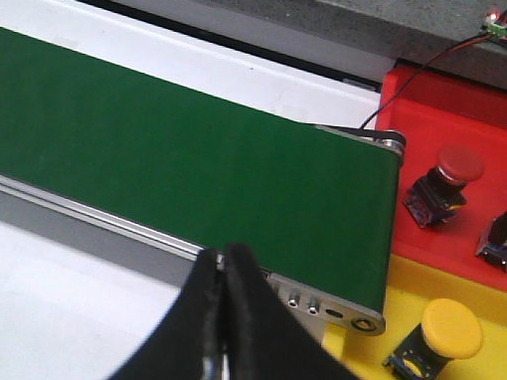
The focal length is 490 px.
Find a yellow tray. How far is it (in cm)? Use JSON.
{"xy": [503, 372], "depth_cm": 37.1}
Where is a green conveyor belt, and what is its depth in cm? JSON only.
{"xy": [209, 170], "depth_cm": 38.2}
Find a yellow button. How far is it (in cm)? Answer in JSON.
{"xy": [452, 331], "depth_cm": 30.7}
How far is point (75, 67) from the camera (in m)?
0.444
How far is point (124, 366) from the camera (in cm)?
6.9
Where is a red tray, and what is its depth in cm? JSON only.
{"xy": [441, 110], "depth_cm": 56.3}
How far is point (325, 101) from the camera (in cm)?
55.5
